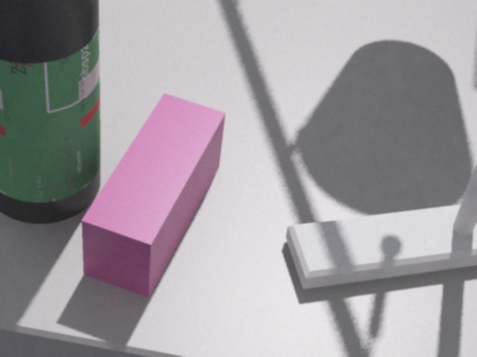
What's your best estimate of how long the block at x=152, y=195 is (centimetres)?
9 cm

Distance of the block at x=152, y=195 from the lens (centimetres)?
42 cm

